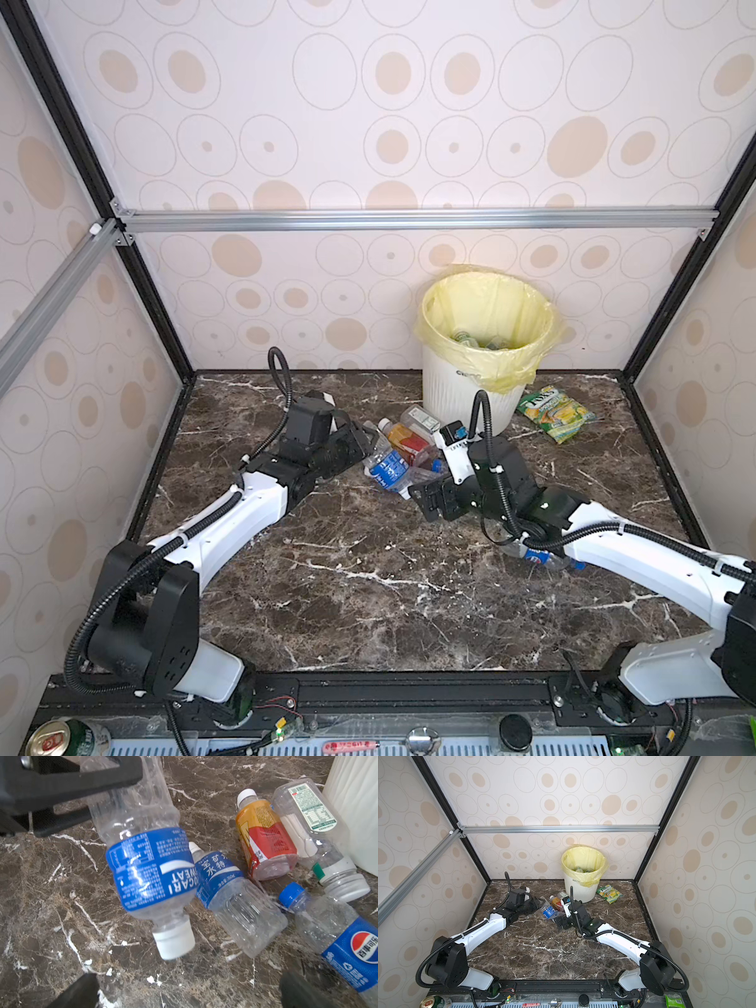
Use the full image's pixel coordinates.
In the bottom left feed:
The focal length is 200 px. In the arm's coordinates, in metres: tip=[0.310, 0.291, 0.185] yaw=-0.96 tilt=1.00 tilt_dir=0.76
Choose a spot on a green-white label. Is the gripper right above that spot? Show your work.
Green-white label: pixel (316, 827)
Spot straight below the gripper: (218, 985)
Offset right in the picture: about 0.137 m
Offset up in the picture: about 0.157 m
Picture right, in the arm's axes = (cos(yaw), sin(yaw)) = (cos(-0.96), sin(-0.96)) = (0.574, -0.819)
Picture up, in the arm's axes = (-sin(yaw), cos(yaw)) = (0.819, 0.574)
Move = offset right * picture right + offset up * picture up = 0.137 * (0.574, -0.819) + 0.157 * (0.819, 0.574) = (0.207, -0.022) m
Goal = tip + move = (0.310, 0.291) + (0.207, -0.022) = (0.517, 0.269) m
Distance to move = sqrt(0.207^2 + (-0.022)^2) = 0.208 m
Lined up (within 0.02 m)? 0.208 >= 0.02, so no
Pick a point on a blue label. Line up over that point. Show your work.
Blue label: pixel (143, 866)
Spot straight below the gripper: (218, 985)
Offset right in the picture: about -0.029 m
Offset up in the picture: about 0.063 m
Picture right, in the arm's axes = (cos(yaw), sin(yaw)) = (cos(-0.96), sin(-0.96)) = (0.574, -0.819)
Picture up, in the arm's axes = (-sin(yaw), cos(yaw)) = (0.819, 0.574)
Move = offset right * picture right + offset up * picture up = -0.029 * (0.574, -0.819) + 0.063 * (0.819, 0.574) = (0.035, 0.060) m
Goal = tip + move = (0.310, 0.291) + (0.035, 0.060) = (0.345, 0.351) m
Distance to move = sqrt(0.035^2 + 0.060^2) = 0.069 m
Lined up to begin with (within 0.02 m)? 0.069 >= 0.02, so no
